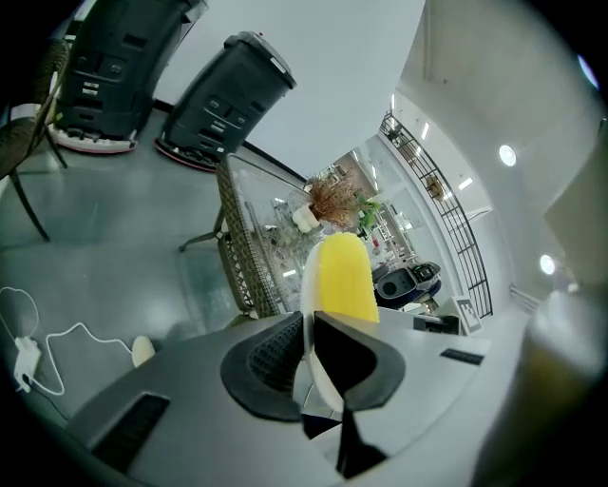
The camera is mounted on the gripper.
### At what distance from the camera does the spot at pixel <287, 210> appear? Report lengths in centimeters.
Looks like 56.3cm.

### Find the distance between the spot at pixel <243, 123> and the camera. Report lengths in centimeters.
Close to 84.6cm.

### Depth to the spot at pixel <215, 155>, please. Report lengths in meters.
Maybe 0.963m.

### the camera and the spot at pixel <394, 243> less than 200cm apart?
no

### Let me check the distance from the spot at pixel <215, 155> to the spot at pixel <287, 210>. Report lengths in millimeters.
Roughly 991mm.

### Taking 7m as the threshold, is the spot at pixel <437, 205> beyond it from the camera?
no

